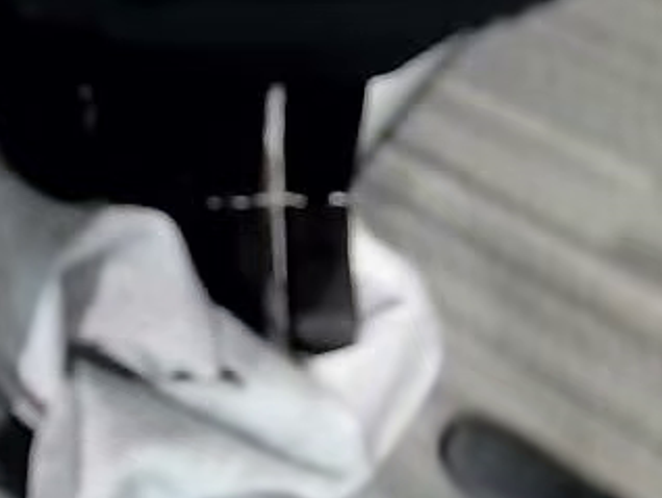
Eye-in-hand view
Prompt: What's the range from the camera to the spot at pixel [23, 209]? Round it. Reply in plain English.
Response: The depth is 9 cm.

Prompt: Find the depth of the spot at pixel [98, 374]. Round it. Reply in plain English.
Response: That's 10 cm.

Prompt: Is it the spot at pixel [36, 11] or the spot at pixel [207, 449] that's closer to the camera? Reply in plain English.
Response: The spot at pixel [36, 11] is the nearer one.

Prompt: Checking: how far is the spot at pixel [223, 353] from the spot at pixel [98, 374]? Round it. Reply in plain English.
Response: 2 cm

